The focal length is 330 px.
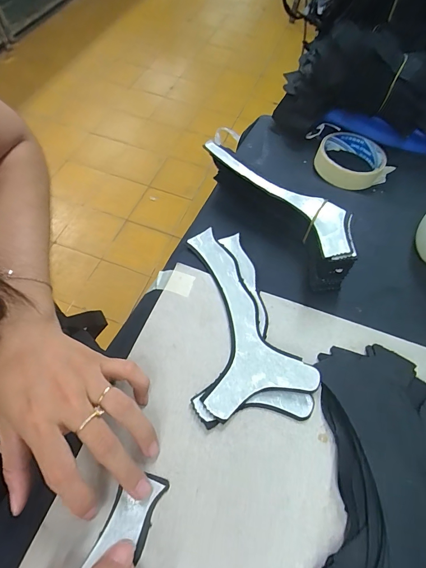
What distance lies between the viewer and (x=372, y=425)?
248mm

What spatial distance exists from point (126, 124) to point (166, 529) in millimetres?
1648

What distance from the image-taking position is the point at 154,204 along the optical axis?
1350 millimetres

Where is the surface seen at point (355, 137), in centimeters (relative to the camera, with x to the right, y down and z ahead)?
(18.9, -19.5, 44.0)

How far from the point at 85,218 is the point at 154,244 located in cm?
31.0

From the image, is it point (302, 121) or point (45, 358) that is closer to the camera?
point (45, 358)

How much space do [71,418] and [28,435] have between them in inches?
1.05

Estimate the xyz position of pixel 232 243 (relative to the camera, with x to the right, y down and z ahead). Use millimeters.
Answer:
(20, -42, 347)

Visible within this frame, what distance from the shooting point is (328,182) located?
420mm

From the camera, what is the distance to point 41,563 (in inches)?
8.58

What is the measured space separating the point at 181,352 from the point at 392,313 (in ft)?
0.68

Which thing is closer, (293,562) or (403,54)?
(293,562)

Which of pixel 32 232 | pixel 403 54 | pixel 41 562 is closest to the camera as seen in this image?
pixel 41 562

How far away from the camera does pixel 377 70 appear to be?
39.0 centimetres

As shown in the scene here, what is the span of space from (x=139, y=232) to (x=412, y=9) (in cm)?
102.0

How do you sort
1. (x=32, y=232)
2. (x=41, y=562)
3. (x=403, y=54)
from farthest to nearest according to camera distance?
(x=403, y=54)
(x=32, y=232)
(x=41, y=562)

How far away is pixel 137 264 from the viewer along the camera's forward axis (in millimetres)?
1210

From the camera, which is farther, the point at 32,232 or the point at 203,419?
the point at 32,232

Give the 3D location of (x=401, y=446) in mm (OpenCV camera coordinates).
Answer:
(138, 119, 242)

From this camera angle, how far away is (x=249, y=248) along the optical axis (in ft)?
1.14

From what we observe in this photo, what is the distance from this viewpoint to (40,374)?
0.760 ft

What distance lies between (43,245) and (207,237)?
6.14 inches

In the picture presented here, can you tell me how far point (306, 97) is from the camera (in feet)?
1.41
